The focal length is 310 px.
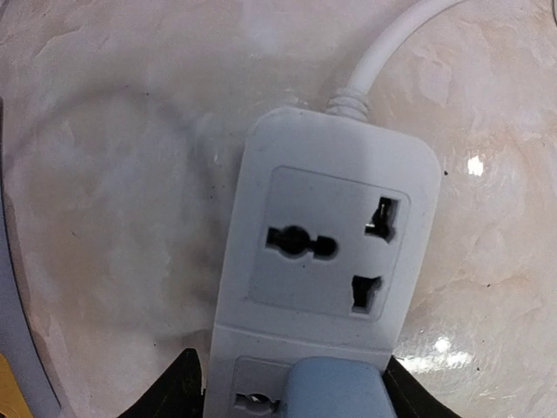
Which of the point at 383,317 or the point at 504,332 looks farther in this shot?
the point at 504,332

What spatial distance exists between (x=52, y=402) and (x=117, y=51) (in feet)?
0.58

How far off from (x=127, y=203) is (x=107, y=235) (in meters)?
0.02

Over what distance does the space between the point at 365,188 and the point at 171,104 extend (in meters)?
0.07

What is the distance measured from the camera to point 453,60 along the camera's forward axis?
0.09 metres

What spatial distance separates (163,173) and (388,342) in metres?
0.09

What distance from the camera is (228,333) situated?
0.07m

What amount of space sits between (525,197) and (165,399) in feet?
0.48

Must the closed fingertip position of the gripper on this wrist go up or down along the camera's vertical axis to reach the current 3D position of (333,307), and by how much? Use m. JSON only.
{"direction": "up", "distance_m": 0.027}

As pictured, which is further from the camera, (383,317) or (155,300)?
(155,300)

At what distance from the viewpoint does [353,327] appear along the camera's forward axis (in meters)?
0.07

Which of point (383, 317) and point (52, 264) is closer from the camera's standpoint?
point (383, 317)

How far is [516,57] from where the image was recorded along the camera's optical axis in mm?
93

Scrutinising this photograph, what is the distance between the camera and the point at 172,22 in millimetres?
94

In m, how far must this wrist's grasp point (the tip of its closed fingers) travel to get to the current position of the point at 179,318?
0.04

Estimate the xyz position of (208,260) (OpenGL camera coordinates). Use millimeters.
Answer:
(-25, -18, -104)

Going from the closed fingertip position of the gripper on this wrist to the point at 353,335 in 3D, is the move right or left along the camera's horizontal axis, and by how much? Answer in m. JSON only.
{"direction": "right", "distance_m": 0.018}

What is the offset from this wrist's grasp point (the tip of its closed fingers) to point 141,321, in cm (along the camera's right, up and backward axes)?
(-5.5, 0.7, -1.3)

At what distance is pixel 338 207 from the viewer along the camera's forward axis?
2.72 inches

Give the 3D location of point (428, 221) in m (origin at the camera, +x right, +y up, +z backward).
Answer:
(0.037, -0.003, -0.070)

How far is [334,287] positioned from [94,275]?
9.3 cm

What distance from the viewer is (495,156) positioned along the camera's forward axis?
9.8 centimetres

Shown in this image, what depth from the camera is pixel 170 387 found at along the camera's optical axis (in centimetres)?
6.8

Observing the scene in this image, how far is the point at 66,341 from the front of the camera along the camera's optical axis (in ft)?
0.36

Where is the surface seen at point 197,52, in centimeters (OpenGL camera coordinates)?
(-2.9, 5.5, -9.5)
